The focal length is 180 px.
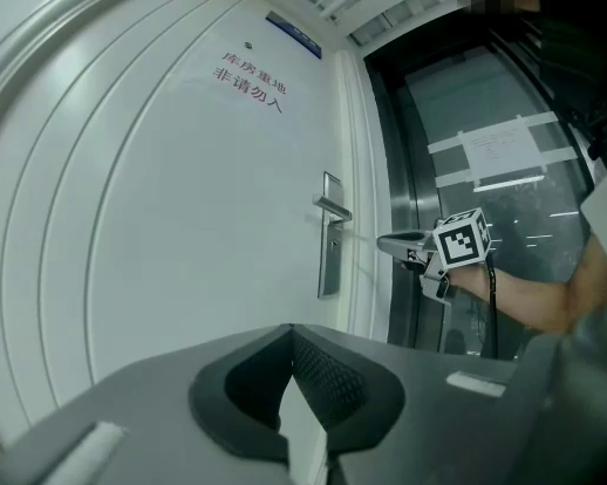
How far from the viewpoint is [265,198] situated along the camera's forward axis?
33.8cm

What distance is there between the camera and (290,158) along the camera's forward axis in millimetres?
385

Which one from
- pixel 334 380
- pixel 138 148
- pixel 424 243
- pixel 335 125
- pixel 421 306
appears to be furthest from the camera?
pixel 421 306

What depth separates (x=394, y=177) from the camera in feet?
2.26

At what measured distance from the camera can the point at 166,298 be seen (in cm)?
21.4

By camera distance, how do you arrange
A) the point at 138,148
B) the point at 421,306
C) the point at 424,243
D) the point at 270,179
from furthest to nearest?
the point at 421,306, the point at 270,179, the point at 424,243, the point at 138,148

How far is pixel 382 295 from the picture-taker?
0.55 m

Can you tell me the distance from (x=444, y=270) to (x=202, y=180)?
0.43m

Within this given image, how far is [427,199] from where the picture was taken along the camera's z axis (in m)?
0.66

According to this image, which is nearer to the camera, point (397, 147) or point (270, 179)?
point (270, 179)

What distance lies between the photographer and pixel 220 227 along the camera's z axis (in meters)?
0.28

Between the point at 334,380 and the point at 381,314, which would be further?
the point at 381,314

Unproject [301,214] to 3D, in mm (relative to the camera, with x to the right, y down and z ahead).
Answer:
(-4, -62, 395)

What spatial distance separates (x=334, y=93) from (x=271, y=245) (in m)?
0.65

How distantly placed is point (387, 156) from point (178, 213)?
2.719ft

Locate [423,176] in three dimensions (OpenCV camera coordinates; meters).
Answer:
(0.536, -0.290, 0.678)

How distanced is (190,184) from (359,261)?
1.402 feet

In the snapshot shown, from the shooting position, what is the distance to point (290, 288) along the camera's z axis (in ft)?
1.18

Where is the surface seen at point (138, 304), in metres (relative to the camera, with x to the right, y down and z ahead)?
(-0.232, 0.090, 0.187)

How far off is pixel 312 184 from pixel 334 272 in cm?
22.6

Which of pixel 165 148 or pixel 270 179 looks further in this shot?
pixel 270 179

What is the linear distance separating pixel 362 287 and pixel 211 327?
37.4cm

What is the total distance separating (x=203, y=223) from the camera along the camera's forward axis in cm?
25.9
